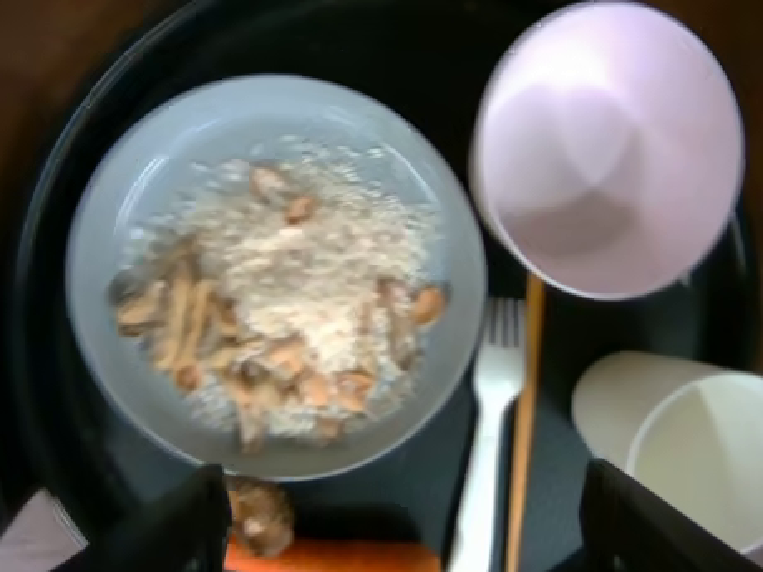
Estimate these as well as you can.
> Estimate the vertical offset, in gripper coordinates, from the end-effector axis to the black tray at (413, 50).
Move 66 mm up.
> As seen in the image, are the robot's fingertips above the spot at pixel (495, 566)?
Yes.
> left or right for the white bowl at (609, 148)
Right, no doubt.
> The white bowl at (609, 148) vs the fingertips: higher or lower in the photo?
In the photo, the white bowl at (609, 148) appears higher than the fingertips.
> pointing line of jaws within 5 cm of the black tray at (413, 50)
No.
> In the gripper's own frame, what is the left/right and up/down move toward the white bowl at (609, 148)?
It's 100 mm right and 22 mm up in the gripper's frame.
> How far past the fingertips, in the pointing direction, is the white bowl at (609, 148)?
That'd be 204 mm.
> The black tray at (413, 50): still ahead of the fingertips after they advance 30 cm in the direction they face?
No.
